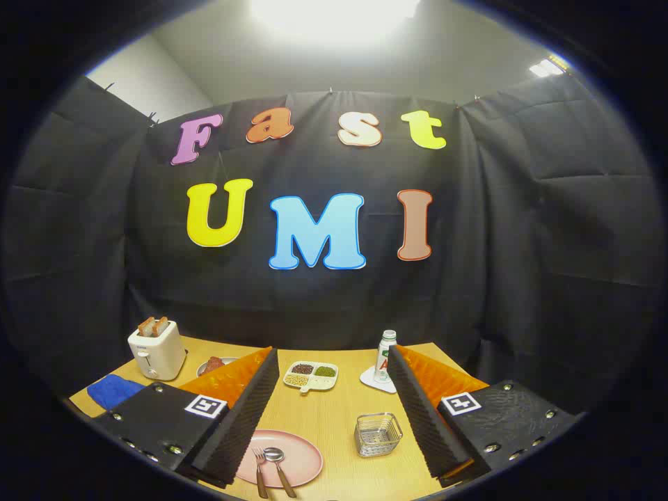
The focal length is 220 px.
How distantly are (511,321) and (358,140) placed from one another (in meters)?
1.047

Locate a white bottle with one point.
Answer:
(383,356)

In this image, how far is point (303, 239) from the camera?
0.783 m

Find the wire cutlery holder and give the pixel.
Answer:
(378, 433)

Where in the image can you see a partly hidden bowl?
[215, 364]

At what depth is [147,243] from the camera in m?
0.736

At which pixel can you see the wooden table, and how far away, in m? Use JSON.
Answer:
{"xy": [337, 417], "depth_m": 0.389}

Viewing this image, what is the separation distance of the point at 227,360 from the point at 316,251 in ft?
1.750

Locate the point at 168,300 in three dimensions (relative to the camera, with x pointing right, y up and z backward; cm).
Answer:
(-70.7, -24.2, -74.1)

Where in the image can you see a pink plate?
[302,456]

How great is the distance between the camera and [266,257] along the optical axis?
77.6 cm

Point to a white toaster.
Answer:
(156, 352)

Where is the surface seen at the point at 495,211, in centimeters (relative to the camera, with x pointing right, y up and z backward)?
(67.2, 18.9, -74.3)

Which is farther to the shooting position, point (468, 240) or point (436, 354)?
point (468, 240)

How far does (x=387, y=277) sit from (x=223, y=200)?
0.706m

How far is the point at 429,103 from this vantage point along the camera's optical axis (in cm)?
83.1

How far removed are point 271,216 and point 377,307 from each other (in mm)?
547

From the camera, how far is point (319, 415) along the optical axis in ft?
1.294

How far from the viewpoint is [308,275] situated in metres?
0.783

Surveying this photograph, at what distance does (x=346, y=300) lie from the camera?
2.594ft

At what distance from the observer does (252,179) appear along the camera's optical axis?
30.68 inches

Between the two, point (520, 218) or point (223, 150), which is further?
point (223, 150)
